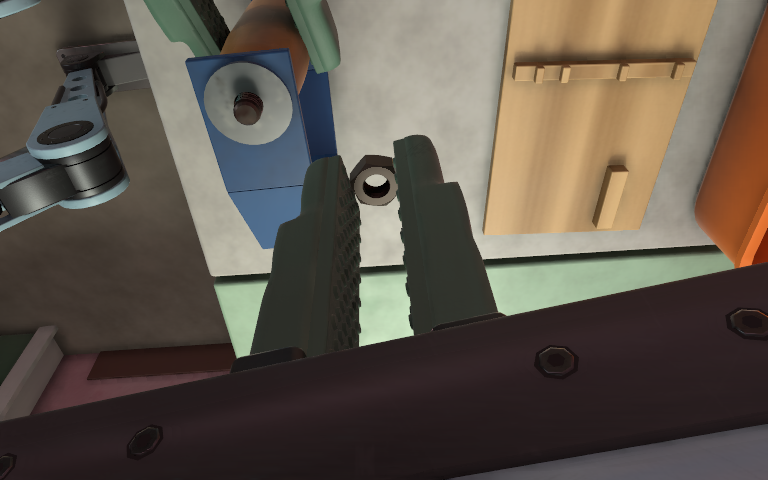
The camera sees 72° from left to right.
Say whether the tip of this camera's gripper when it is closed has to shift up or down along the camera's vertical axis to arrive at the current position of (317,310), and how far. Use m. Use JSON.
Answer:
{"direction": "down", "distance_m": 0.031}

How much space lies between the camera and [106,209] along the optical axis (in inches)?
48.91

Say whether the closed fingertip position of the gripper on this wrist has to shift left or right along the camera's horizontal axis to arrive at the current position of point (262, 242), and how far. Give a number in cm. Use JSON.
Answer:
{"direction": "left", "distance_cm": 4.7}

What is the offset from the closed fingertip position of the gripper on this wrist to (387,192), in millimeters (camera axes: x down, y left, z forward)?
(5, -3, -2)

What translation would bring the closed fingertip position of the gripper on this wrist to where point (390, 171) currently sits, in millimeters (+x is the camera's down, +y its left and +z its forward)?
(-1, -4, -7)

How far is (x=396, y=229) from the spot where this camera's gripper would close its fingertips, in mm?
182

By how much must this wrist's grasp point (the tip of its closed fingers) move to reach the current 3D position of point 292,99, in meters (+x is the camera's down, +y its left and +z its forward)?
(-0.024, 0.025, 0.007)

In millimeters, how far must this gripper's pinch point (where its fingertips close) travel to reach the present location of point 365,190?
6

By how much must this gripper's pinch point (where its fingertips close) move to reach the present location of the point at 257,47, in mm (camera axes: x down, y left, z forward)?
(-40, 36, 7)

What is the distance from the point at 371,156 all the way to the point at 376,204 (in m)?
0.014

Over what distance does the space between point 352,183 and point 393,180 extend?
1.1 cm

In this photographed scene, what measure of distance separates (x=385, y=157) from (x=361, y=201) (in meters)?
0.014

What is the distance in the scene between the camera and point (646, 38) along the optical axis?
10.34 inches

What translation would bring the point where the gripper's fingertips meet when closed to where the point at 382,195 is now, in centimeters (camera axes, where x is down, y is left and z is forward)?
(0.5, -0.2, -0.2)

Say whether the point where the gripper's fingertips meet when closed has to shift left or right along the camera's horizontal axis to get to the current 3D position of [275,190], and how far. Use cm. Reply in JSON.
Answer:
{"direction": "left", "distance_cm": 3.5}

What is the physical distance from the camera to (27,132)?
3.674 ft

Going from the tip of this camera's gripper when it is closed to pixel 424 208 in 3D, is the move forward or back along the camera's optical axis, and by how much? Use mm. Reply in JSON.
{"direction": "back", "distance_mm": 40}

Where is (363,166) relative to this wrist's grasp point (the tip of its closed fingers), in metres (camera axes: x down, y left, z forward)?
(-0.002, 0.003, -0.007)

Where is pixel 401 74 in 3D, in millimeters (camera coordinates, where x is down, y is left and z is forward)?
(-86, -9, 274)

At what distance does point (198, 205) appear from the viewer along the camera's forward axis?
1.034 feet
